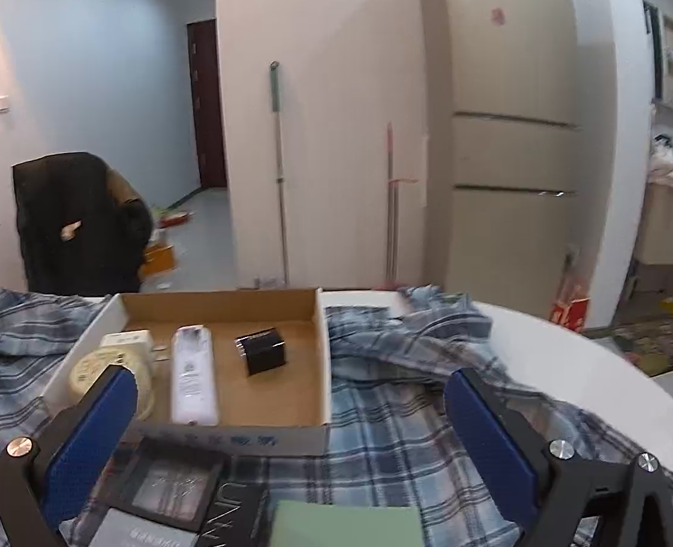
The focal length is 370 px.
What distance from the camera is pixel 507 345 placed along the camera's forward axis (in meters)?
0.380

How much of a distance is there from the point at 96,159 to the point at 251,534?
62.27 inches

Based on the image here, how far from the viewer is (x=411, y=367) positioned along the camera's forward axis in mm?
296

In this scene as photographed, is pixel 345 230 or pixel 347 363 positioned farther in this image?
pixel 345 230

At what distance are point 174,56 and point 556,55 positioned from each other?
152.61 inches

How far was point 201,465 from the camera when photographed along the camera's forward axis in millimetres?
232

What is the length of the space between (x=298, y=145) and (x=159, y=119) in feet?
8.095

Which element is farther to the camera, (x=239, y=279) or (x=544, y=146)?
(x=239, y=279)

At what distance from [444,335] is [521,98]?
1081mm

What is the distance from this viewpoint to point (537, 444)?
7.0cm

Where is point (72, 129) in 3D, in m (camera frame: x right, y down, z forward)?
(-1.780, -0.998, 1.910)

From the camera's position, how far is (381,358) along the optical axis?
32.0cm

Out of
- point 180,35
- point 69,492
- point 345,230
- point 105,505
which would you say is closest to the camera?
point 69,492

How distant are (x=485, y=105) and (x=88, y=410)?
4.214ft

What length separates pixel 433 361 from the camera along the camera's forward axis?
0.293 metres

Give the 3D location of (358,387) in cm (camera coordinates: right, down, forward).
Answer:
(2.2, 10.3, 32.4)

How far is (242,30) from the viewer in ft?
4.519

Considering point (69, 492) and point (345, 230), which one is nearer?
point (69, 492)

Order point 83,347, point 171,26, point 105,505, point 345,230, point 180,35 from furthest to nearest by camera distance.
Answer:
1. point 180,35
2. point 171,26
3. point 345,230
4. point 83,347
5. point 105,505

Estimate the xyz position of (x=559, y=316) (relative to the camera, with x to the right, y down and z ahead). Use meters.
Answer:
(0.963, 0.186, 1.369)

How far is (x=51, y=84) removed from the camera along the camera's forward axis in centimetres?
159.5

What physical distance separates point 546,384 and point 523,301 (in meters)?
1.196

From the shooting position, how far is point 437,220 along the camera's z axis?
1.464 meters
